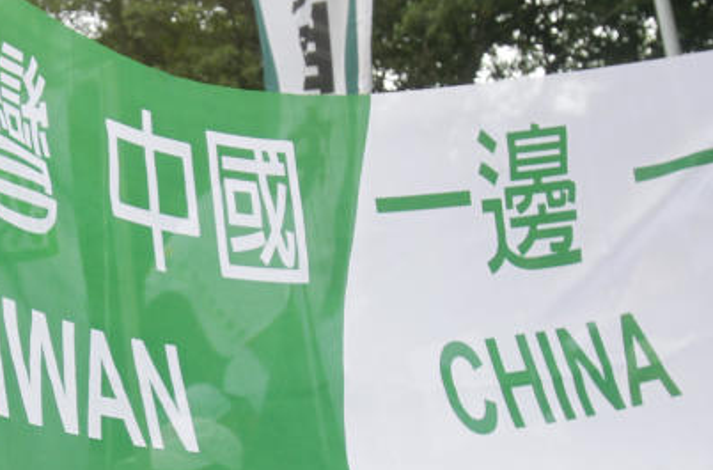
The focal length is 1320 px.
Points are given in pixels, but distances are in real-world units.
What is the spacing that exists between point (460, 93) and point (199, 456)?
1.04 meters

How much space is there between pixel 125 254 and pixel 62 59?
378 mm

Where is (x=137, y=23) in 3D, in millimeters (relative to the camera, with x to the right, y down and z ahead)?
(-2896, -2774, 17578)

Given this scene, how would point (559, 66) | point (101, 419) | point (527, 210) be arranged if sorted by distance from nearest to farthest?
point (101, 419) → point (527, 210) → point (559, 66)

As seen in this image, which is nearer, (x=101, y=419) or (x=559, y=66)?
(x=101, y=419)

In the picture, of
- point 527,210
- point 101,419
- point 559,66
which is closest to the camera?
point 101,419

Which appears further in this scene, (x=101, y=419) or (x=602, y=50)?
(x=602, y=50)

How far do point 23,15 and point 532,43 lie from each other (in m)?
14.9

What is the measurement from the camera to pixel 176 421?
7.41ft

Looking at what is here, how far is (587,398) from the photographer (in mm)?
2660

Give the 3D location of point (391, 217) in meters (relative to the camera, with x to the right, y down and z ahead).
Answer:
(0.07, -0.03, 2.71)

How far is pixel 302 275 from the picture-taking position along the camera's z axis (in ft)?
8.39

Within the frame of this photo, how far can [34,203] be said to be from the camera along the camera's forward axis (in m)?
2.25

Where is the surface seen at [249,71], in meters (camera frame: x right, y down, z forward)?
(-1.38, -2.07, 17.03)

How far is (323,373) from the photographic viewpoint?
2470mm

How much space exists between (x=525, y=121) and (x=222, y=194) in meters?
0.74

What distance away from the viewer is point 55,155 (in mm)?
2319

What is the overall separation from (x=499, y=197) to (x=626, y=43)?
47.5 feet

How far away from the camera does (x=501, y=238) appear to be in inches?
109

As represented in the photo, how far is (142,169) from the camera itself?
8.05ft

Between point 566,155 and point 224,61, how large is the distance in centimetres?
1399

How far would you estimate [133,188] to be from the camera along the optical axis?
242cm
